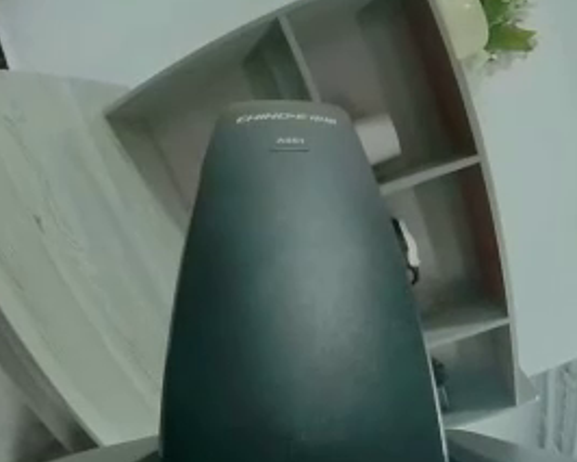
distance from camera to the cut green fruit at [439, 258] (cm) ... Not visible
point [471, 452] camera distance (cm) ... 7.0
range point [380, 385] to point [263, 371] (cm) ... 3.1
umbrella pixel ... No umbrella in view
